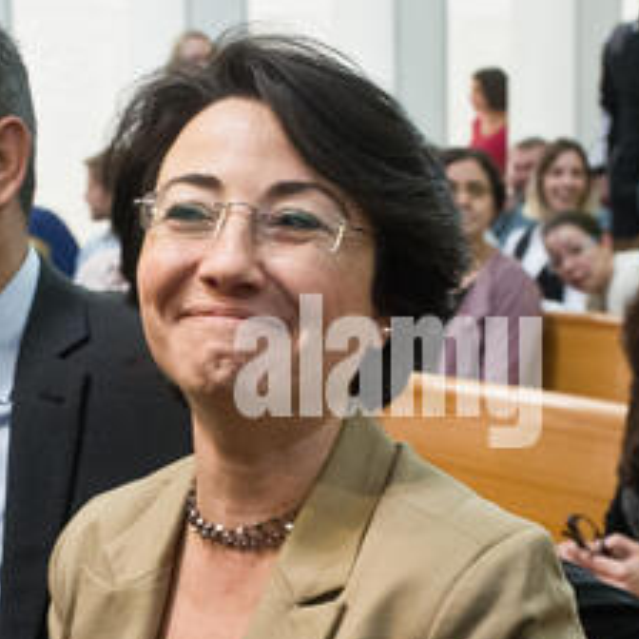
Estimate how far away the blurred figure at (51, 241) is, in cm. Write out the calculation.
Endpoints: (33, 207), (77, 268)
True size ≈ 19.0 cm
Apparent size = √((77 - 33)² + (268 - 207)²) = 75 px
Focal length ≈ 1350 px
Depth = focal length × true size / apparent size = 1350 × 19.0 / 75 = 342.0 cm
